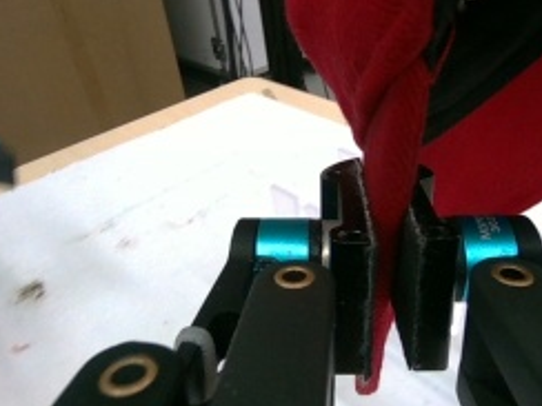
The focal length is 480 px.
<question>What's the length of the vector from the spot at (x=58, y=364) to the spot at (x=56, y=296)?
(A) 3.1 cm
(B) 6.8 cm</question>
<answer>(B) 6.8 cm</answer>
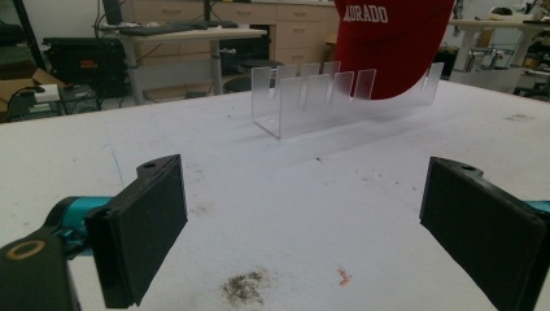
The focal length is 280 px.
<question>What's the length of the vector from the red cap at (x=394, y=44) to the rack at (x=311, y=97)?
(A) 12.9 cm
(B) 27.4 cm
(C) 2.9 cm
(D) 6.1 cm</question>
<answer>(A) 12.9 cm</answer>
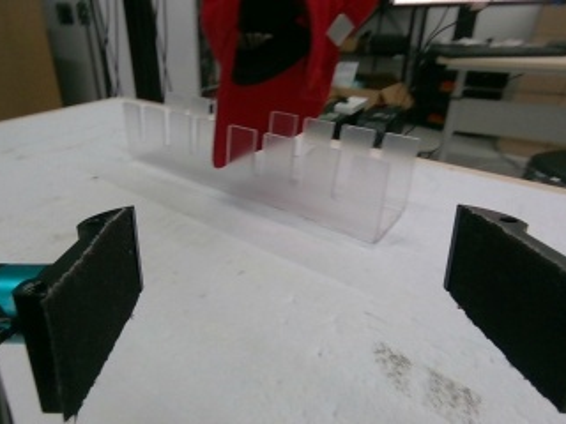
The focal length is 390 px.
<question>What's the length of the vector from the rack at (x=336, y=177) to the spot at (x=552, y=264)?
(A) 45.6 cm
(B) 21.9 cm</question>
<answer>(B) 21.9 cm</answer>
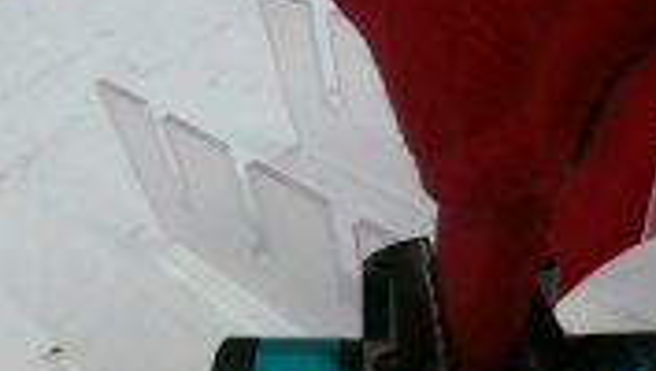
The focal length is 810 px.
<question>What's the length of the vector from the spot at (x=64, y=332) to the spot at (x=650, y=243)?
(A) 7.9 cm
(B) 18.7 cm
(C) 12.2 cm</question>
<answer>(B) 18.7 cm</answer>
